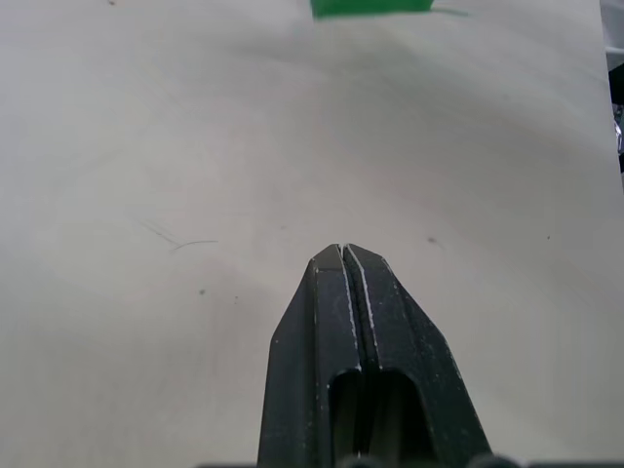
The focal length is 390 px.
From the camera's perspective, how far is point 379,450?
0.065 metres

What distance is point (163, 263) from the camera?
160 millimetres

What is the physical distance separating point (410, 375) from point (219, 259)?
0.120 meters

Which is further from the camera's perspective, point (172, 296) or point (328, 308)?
point (172, 296)

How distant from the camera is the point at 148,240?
0.539 ft

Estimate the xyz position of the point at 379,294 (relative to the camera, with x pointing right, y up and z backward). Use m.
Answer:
(0.012, -0.011, -0.069)

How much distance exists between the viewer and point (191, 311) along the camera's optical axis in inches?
5.90

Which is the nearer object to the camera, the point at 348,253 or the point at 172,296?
the point at 348,253

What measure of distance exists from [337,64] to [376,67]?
2.9cm

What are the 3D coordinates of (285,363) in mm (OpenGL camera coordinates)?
(-5, -21, -63)

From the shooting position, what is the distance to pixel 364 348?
6.2cm

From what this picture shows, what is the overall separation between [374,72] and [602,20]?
35.1cm

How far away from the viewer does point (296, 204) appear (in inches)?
7.46

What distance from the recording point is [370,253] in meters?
0.081

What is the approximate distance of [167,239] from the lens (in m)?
0.166

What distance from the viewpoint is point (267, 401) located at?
59mm

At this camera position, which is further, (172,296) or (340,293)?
(172,296)

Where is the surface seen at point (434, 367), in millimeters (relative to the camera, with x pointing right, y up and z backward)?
(19, -21, -61)

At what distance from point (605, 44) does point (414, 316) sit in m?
0.477

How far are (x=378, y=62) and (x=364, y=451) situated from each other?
0.864 ft
